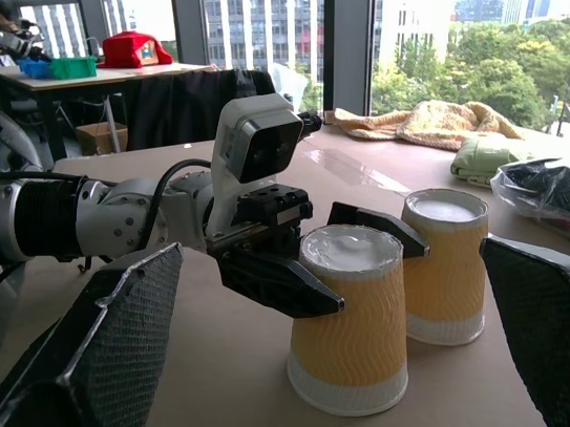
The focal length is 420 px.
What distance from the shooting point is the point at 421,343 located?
10.54 inches

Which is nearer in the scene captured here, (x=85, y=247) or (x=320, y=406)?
(x=320, y=406)

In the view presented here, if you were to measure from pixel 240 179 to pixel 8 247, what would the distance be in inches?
7.32

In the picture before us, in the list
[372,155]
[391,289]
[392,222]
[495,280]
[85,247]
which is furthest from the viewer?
[372,155]

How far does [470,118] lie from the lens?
678mm

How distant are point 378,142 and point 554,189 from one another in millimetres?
356

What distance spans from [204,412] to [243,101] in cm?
17.7

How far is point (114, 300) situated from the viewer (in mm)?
69

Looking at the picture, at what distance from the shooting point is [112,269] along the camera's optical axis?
0.255 feet

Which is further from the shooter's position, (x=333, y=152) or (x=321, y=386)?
(x=333, y=152)

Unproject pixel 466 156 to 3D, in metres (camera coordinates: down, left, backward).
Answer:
(-0.073, -0.232, -0.524)

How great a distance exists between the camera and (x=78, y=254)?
0.313 metres

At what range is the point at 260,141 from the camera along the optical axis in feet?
0.767

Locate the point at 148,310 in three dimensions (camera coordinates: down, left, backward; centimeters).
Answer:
(1.9, 2.6, -8.1)

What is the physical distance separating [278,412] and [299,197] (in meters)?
0.123

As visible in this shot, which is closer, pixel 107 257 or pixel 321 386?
pixel 321 386

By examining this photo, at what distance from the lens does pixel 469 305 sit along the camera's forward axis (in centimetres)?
26.5

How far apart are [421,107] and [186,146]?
41.5cm

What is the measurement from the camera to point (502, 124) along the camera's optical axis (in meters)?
0.644

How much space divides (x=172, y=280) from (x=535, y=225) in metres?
0.415

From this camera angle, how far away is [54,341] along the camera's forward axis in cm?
6.2

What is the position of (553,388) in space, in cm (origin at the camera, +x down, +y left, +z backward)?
(3.1, -4.7, -7.2)

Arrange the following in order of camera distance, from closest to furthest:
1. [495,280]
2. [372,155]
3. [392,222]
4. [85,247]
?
[495,280] < [392,222] < [85,247] < [372,155]
